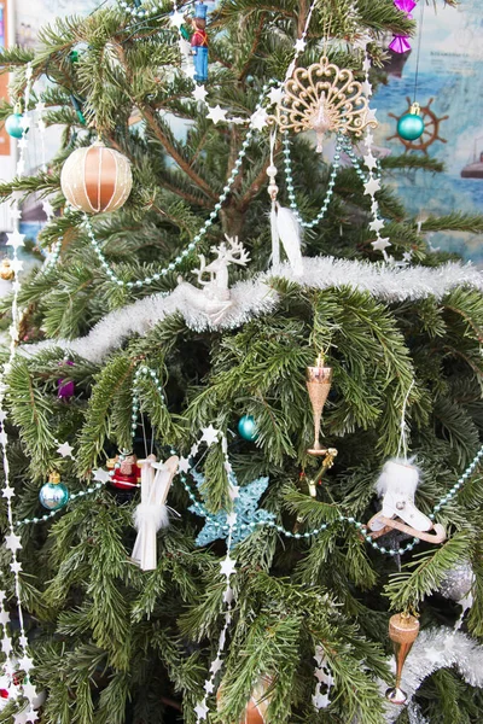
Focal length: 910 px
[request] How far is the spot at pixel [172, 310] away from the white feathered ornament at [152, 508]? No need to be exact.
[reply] 23 cm
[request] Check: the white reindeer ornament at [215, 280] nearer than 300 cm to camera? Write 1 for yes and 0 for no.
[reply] 1
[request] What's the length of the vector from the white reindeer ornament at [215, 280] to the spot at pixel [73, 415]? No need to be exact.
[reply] 24 cm
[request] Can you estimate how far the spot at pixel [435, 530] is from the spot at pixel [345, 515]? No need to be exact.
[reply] 10 cm
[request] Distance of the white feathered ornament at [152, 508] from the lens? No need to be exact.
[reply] 102 cm
